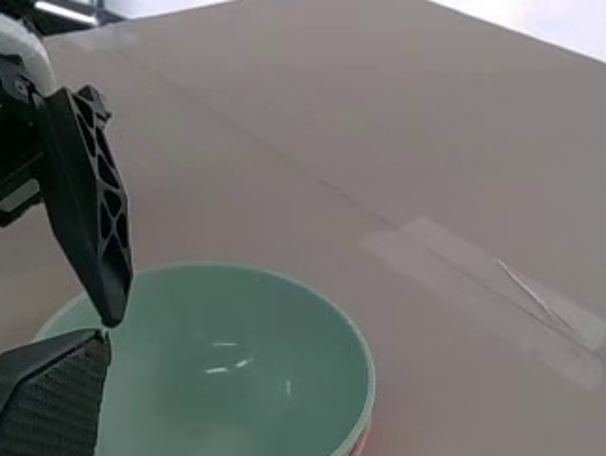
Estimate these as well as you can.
> How far from the camera would you say point (432,19) is? Roughly is fine.
Roughly 82 cm.
> how far between point (194,111) and point (528,380)
Roughly is fine.
Looks like 36 cm.
> Point (434,282) or point (227,173): which one is farther away from the camera?
I'd go with point (227,173).
